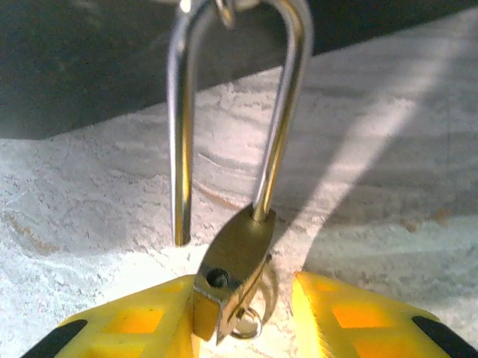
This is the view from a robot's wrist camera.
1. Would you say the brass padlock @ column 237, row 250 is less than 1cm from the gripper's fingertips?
Nope
